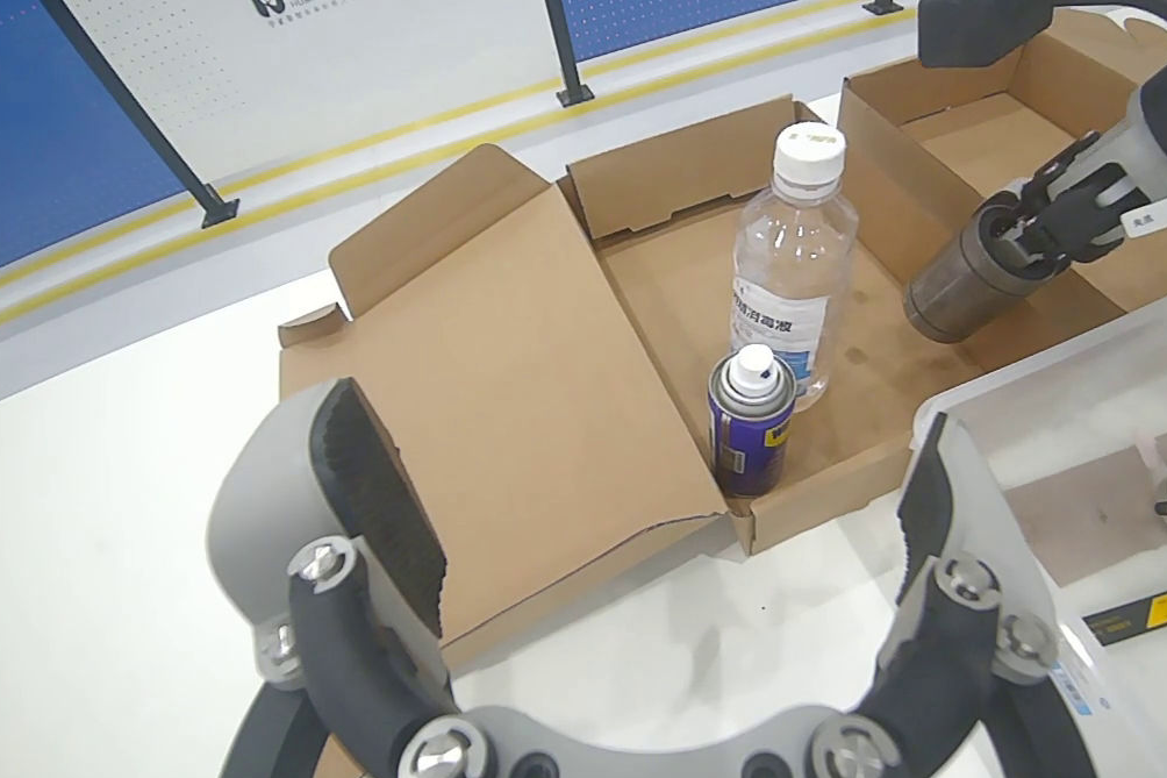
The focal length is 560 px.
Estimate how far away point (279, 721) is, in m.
0.075
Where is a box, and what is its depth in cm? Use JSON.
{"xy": [953, 134], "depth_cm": 52.3}
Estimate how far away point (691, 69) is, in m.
2.231
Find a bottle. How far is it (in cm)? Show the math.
Location: (797, 233)
Opposite edges: (735, 257), (850, 272)
Size in the image = √((850 - 735)² + (272 - 257)²) = 116 px
Physical size ≈ 5.8 cm
Distance from the camera = focal length × physical size / size in the image = 560 × 5.8 / 116 = 28.0 cm
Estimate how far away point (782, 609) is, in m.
0.306
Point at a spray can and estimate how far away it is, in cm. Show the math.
Location: (751, 390)
Opposite edges: (710, 419), (789, 419)
Size in the image = 789 - 710 = 79 px
Physical size ≈ 3.9 cm
Distance from the camera = focal length × physical size / size in the image = 560 × 3.9 / 79 = 27.6 cm
